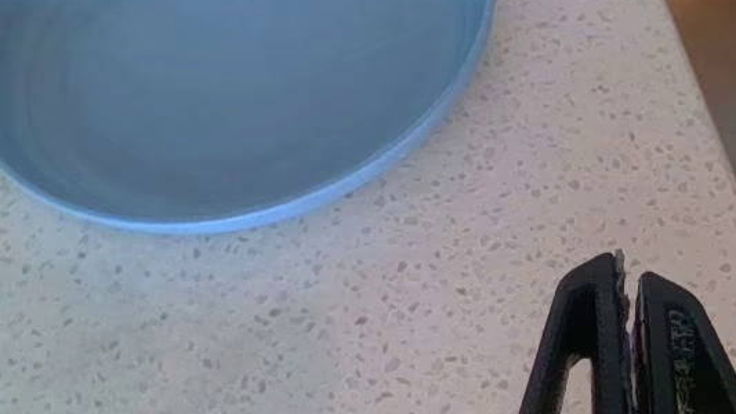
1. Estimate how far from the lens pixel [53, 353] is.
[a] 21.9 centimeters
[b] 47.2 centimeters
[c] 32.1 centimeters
[c] 32.1 centimeters
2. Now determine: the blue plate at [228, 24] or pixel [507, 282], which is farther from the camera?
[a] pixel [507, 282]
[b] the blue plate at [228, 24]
[b] the blue plate at [228, 24]
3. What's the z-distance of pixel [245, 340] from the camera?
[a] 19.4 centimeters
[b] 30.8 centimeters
[b] 30.8 centimeters
